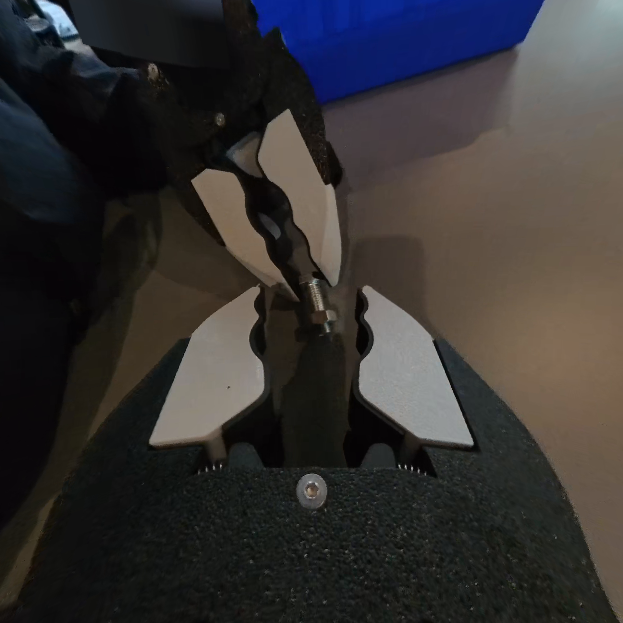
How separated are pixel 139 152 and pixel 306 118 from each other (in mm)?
195

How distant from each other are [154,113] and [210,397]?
6.15 inches

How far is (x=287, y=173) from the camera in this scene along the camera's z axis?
0.452 feet

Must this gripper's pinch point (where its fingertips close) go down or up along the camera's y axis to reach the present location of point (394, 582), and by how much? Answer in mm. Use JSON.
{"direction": "down", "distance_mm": 50}

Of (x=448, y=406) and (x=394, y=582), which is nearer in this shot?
(x=394, y=582)

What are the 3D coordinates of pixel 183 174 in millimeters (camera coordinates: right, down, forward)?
(-73, -79, 150)

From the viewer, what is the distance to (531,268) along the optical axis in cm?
16.2

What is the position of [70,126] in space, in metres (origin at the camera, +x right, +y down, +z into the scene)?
(-0.204, -0.156, 0.221)

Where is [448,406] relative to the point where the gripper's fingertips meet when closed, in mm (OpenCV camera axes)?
(36, 35, -75)

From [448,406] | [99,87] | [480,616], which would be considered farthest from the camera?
[99,87]

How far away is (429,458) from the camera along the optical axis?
0.06 m

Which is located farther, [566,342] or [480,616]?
[566,342]

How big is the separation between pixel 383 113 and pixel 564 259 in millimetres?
203

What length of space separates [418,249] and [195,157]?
5.89 inches

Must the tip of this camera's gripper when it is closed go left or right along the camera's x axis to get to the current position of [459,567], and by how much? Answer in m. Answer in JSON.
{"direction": "right", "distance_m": 0.023}

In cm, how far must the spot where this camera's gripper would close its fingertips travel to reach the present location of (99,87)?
24.4

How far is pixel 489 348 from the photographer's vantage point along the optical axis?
0.478ft

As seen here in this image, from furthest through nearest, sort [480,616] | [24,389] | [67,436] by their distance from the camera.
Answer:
[67,436] > [24,389] > [480,616]

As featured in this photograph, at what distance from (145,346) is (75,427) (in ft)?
0.20

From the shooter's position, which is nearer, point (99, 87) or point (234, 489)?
point (234, 489)

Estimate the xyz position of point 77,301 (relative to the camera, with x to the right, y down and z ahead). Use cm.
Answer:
(-16.5, -0.7, 18.4)

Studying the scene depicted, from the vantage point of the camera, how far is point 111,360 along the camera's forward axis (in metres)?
0.18

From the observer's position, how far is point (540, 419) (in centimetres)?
12.8

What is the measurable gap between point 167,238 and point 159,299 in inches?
2.37

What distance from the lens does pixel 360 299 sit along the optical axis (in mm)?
117

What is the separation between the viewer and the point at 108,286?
208 millimetres

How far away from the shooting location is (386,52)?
244 mm
